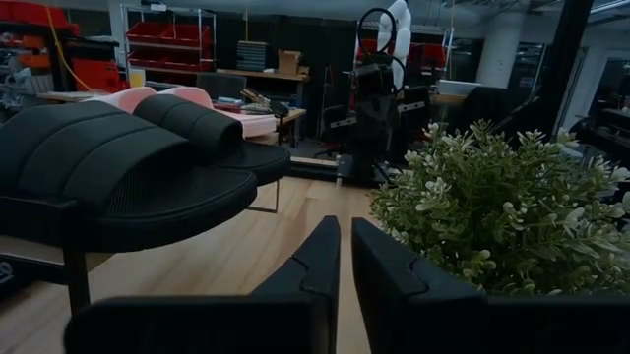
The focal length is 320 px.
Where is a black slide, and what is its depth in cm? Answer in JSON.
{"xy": [207, 127], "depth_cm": 26.6}
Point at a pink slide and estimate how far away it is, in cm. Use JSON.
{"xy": [259, 124], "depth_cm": 44.5}
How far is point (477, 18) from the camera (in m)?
4.20
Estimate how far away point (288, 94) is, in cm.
493.6
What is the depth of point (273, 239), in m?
0.49
